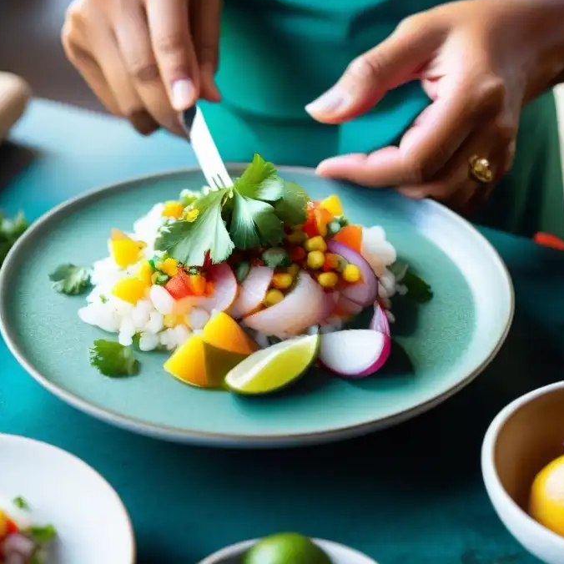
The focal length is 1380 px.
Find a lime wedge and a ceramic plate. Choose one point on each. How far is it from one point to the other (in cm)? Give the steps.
Lime wedge: at (274, 366), depth ≈ 69.3 cm
Ceramic plate: at (299, 408), depth ≈ 68.4 cm
Difference across the image ≈ 2.3 cm
Depth difference = 69.3 - 68.4 = 0.9 cm
Straight-line distance = √(difference across the image² + depth difference²) = √(2.3² + 0.9²) = 2.5 cm
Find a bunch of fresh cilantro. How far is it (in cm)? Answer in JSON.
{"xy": [237, 216], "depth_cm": 74.1}
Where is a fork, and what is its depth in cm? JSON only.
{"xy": [205, 148], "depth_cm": 83.0}
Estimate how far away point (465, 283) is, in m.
0.783
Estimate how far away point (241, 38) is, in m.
0.986
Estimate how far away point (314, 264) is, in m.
0.742
